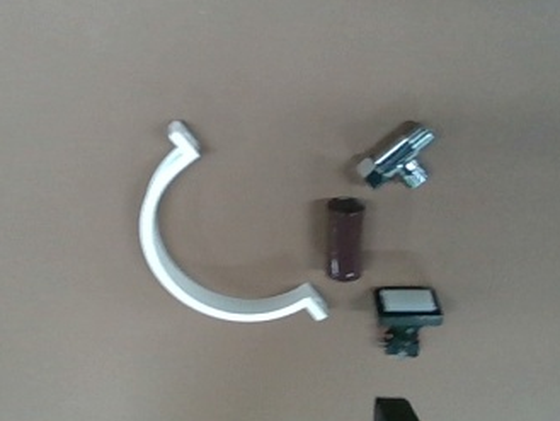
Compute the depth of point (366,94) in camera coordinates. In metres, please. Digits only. 0.493
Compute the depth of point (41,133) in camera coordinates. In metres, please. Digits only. 0.497
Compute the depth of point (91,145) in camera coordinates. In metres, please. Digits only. 0.503
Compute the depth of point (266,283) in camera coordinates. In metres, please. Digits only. 0.559
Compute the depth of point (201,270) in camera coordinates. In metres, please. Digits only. 0.553
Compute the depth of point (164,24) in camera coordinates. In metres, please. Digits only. 0.466
